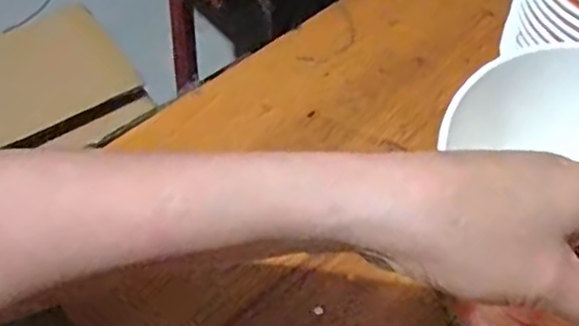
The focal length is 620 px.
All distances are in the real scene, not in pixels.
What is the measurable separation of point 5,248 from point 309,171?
12.7 cm

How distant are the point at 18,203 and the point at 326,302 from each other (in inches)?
8.17

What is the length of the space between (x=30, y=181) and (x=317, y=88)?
283mm

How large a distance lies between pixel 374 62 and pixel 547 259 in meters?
0.329

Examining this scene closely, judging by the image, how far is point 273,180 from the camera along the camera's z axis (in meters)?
0.221

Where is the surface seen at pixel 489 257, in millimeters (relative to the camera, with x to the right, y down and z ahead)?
(67, 31, 208)

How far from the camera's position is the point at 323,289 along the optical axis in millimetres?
406

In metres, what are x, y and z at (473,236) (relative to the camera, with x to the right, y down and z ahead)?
(0.062, 0.024, 0.207)

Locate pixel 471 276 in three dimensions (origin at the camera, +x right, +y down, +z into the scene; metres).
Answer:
(0.061, 0.038, 0.210)

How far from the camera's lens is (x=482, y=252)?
208mm

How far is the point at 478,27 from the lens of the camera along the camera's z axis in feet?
1.743

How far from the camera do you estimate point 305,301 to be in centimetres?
40.3

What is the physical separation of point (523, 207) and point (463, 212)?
0.067 ft

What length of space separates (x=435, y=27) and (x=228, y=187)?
36.7cm

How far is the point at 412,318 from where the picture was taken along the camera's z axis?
39.4cm

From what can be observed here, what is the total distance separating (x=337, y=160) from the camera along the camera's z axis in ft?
0.740

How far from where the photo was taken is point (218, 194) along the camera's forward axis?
227mm

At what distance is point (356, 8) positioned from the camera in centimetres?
54.9
